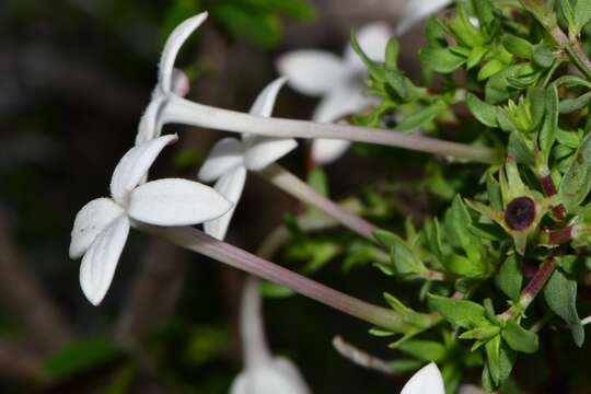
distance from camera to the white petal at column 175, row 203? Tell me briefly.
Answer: I'd estimate 4.5 inches.
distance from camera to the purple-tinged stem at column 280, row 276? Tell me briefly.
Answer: I'd estimate 4.9 inches.
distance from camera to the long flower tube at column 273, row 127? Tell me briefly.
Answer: I'd estimate 5.0 inches.
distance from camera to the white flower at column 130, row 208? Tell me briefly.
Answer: I'd estimate 4.6 inches.
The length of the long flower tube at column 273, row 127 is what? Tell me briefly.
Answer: About 1.1 inches, I think.
